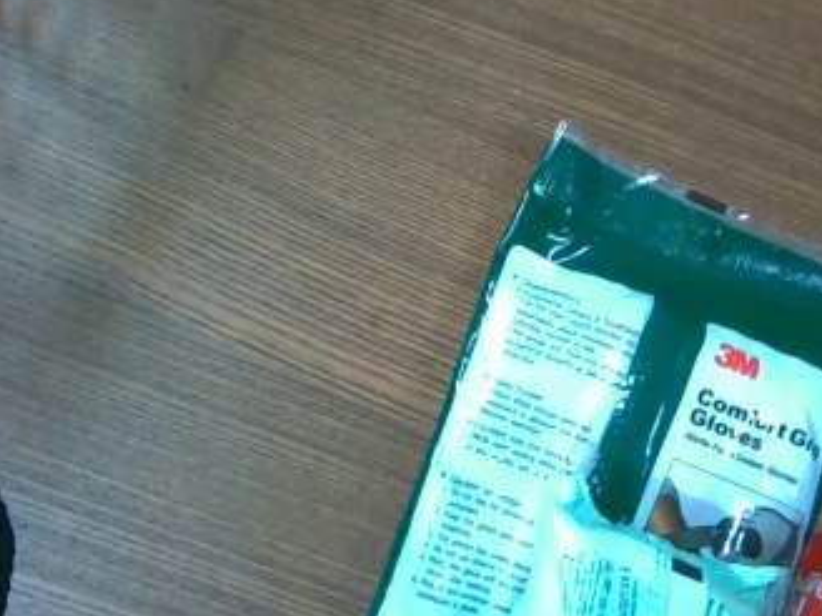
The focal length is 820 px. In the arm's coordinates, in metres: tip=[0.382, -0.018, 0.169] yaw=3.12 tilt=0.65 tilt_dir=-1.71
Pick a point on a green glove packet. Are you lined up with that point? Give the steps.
Green glove packet: at (637, 434)
Where the gripper would land if it went straight down: (384, 436)
Error right in the image: about 0.083 m
Error up in the image: about 0.002 m
Image right, in the arm's axes = (cos(yaw), sin(yaw)) = (cos(3.12), sin(3.12)) = (-1.000, 0.022)
Image up, in the arm's axes = (-sin(yaw), cos(yaw)) = (-0.022, -1.000)
Move = error right * image right + error up * image up = 0.083 * (-1.000, 0.022) + 0.002 * (-0.022, -1.000) = (-0.083, 0.000) m
New position = tip + move = (0.382, -0.018) + (-0.083, 0.000) = (0.299, -0.018) m
Length of the move = sqrt((-0.083)^2 + 0.000^2) = 0.083 m
Lined up (within 0.02 m)? 0.083 >= 0.02, so no
